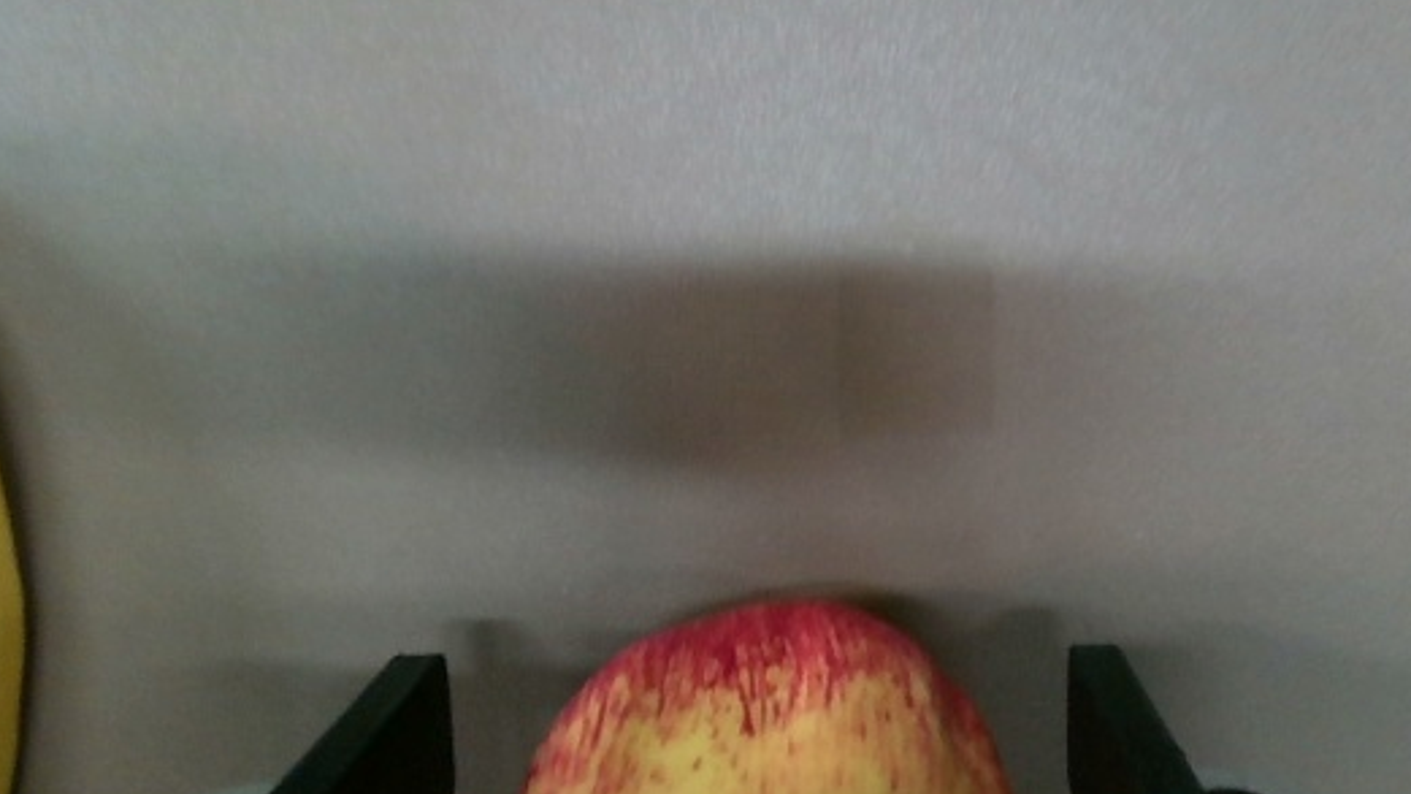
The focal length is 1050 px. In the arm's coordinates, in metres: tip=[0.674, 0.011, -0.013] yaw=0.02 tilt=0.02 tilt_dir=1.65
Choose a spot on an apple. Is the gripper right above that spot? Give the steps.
Apple: at (773, 768)
Spot straight below the gripper: (765, 674)
Error right in the picture ≈ 0.004 m
Error up in the picture ≈ 0.008 m (as if seen from straight overhead; perspective puts the point's pixel below the landing spot)
Picture right, in the arm's axes = (cos(yaw), sin(yaw)) = (cos(0.02), sin(0.02)) = (1.000, 0.020)
Picture up, in the arm's axes = (-sin(yaw), cos(yaw)) = (-0.020, 1.000)
Move = error right × picture right + error up × picture up = 0.004 × (1.000, 0.020) + 0.008 × (-0.020, 1.000) = (0.004, 0.008) m
Goal = tip + move = (0.674, 0.011) + (0.004, 0.008) = (0.678, 0.019) m
Length of the move = √(0.004² + 0.008²) = 0.009 m
Lined up (within 0.02 m)? 0.009 < 0.02, so yes
